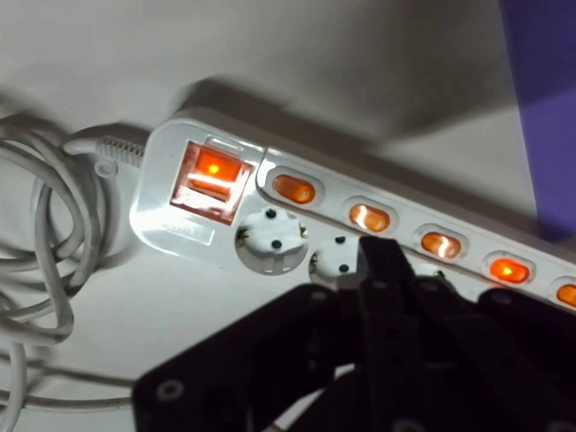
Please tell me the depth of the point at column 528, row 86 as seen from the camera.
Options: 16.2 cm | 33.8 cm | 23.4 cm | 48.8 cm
23.4 cm

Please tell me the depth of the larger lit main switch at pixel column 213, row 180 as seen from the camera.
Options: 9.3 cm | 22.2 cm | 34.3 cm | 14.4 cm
22.2 cm

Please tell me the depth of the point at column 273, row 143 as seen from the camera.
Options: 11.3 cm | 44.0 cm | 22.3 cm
22.3 cm

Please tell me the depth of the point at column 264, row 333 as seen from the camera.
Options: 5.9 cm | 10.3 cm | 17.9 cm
10.3 cm

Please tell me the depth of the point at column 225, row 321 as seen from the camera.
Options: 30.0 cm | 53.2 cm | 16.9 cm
30.0 cm

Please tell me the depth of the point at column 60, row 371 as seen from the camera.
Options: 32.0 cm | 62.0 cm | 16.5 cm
32.0 cm

